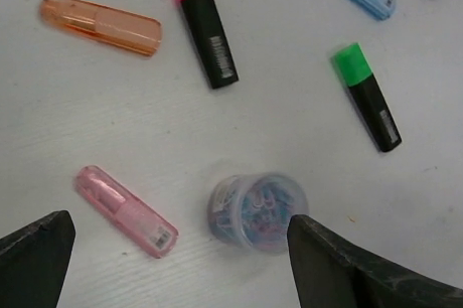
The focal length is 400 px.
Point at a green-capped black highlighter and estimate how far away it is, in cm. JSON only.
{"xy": [351, 62], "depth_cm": 35.2}
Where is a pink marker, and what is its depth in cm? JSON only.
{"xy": [132, 216], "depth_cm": 27.9}
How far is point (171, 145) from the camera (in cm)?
30.5
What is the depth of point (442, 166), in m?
0.405
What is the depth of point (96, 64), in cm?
28.7
